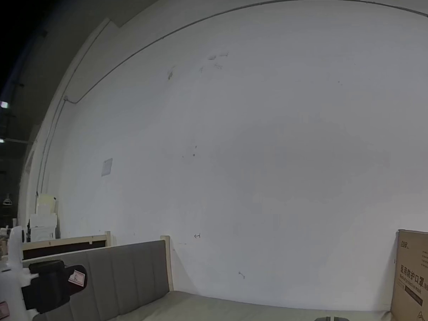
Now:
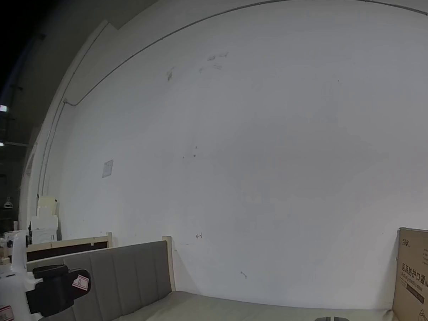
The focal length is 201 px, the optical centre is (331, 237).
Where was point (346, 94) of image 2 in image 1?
[346, 95]
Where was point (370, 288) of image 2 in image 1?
[368, 289]
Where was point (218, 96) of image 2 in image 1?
[218, 96]
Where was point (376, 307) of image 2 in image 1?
[374, 309]
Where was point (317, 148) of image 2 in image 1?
[317, 149]
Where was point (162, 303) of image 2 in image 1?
[160, 302]
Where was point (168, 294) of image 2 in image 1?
[165, 294]
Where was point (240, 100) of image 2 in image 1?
[241, 100]
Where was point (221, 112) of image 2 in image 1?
[221, 112]
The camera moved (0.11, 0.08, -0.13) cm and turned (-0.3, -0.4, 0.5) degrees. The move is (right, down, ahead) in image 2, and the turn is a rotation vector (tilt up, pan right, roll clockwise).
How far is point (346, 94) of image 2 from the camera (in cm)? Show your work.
Match in image 1: (346, 95)
Lens distortion: too large to triangulate
Depth by eye ≈ 107.2 cm
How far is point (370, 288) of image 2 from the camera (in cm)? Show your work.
Match in image 1: (368, 289)
Lens distortion: small
With the camera's turn undone = (368, 289) rotated by (0.3, 0.4, -0.5) degrees = (370, 288)
Shift in x = 370 - 370 = 0 px, too small to triangulate
Depth by eye ≈ 116.8 cm
